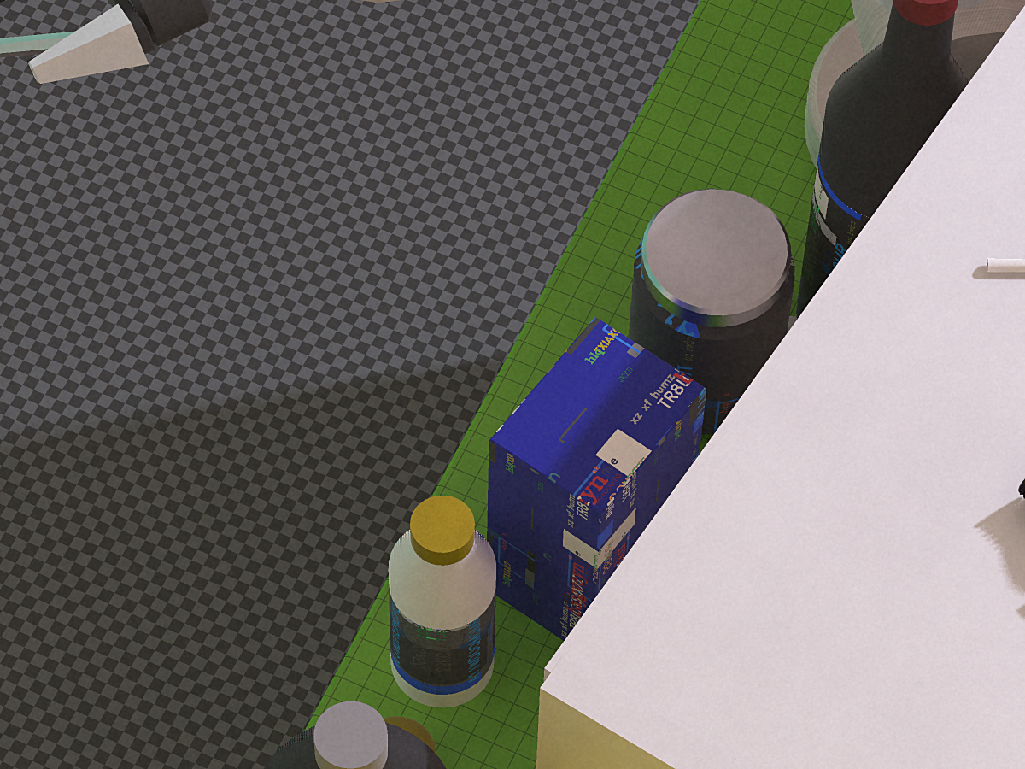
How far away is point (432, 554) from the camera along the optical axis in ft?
6.190

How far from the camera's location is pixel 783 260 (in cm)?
199.1

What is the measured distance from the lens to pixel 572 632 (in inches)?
66.75

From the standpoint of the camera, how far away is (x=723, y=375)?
2022mm

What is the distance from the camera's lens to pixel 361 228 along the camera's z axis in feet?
9.730

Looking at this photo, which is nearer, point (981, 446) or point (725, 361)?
point (981, 446)

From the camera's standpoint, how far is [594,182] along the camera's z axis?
117.66 inches

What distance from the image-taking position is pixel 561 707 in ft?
5.528

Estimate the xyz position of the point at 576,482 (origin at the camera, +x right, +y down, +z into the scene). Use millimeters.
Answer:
(30, 45, 1893)

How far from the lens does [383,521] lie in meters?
2.847

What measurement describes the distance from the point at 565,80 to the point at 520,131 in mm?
56

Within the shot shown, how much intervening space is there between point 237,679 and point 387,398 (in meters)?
0.242

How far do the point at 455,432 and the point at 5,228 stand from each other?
1.207ft

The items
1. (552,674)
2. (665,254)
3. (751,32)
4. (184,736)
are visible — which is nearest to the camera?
(552,674)

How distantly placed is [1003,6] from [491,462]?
1.145 ft

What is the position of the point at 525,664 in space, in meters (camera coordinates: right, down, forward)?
(0.007, 0.138, 2.018)

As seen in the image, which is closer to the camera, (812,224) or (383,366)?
(812,224)
